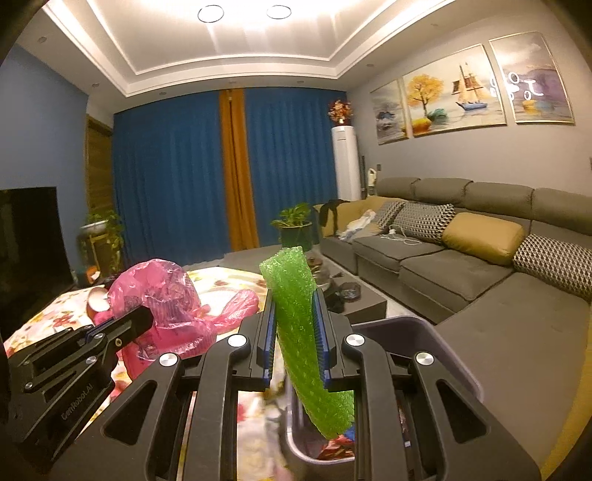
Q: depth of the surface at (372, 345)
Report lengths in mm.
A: 75 millimeters
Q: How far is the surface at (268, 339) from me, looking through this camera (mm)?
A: 81 millimeters
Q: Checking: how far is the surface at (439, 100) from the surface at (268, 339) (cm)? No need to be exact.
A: 253 centimeters
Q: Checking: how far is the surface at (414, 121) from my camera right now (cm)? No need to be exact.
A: 202 centimeters
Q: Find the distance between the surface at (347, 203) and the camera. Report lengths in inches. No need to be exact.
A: 103 inches
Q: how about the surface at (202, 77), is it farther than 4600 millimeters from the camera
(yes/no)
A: no
